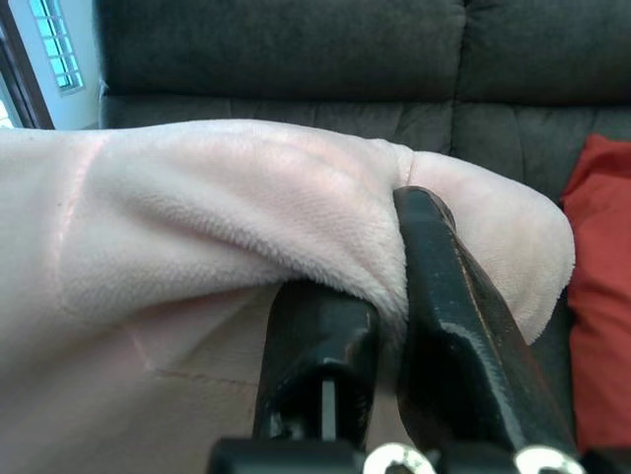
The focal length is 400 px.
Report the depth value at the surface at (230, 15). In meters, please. Roughly 0.662 m from the viewpoint.
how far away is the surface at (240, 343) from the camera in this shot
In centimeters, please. The camera is 7.6 cm from the surface at (240, 343).
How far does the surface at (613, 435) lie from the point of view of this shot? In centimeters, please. About 40.3 cm from the camera.
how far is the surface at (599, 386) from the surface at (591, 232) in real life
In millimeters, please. 258 mm
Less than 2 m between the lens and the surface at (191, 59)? Yes
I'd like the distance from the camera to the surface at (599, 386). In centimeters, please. Maybe 44.8 cm.
